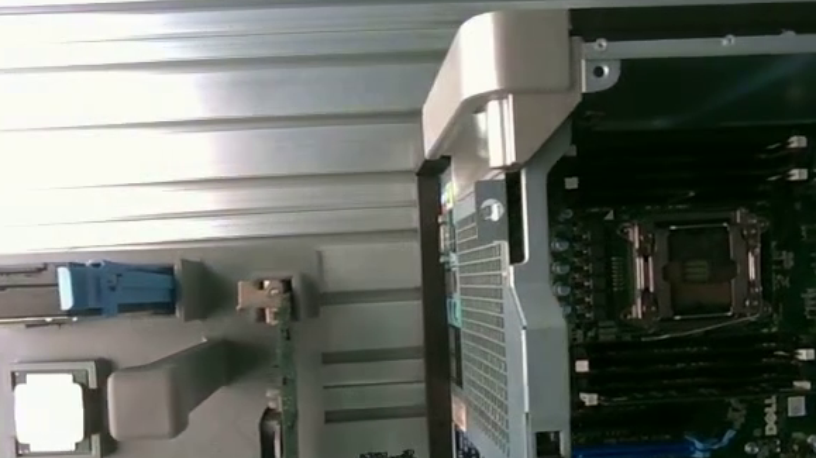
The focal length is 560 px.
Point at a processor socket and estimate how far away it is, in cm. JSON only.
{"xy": [695, 267], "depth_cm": 36.0}
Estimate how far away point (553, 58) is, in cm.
20.5
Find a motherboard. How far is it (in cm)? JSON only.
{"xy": [682, 231], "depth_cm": 35.9}
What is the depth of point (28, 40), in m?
0.36
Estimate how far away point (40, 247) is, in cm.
36.8
